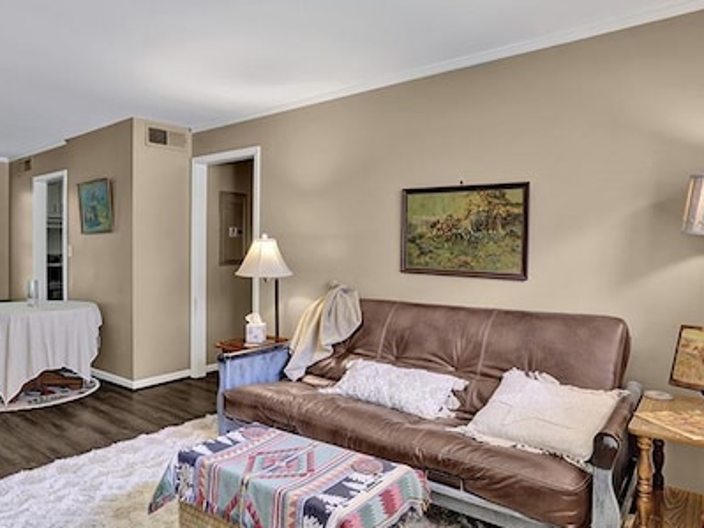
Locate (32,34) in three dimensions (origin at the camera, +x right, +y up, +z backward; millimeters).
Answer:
(-1751, 1257, -2734)

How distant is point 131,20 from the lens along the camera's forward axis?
262 centimetres

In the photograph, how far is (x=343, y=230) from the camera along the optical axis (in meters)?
3.97

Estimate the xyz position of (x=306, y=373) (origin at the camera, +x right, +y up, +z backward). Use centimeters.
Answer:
(-32, -73, -354)

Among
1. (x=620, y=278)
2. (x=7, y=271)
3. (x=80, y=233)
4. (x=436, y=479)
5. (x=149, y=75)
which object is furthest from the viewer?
(x=7, y=271)

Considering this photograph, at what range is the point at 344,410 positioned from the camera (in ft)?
9.32

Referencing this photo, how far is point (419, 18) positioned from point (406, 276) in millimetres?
1602

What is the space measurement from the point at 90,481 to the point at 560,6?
3460 millimetres

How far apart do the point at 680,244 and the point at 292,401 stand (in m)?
2.11

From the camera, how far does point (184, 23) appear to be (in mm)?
2689

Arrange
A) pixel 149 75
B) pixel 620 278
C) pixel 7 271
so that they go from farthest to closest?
1. pixel 7 271
2. pixel 149 75
3. pixel 620 278

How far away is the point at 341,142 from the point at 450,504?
256cm

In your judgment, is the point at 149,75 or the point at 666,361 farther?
the point at 149,75

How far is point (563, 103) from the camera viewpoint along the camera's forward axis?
3.03 m

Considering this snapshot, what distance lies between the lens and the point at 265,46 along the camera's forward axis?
304 cm

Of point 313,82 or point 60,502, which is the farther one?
point 313,82

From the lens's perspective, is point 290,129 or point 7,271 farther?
point 7,271

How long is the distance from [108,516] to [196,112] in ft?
10.4

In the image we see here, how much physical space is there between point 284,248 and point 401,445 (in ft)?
7.30

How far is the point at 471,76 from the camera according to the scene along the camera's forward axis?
11.0 feet

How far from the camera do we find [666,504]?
2.39 meters

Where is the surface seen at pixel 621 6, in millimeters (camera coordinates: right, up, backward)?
(1287, 1245, -2701)

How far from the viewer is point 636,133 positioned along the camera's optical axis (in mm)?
2836
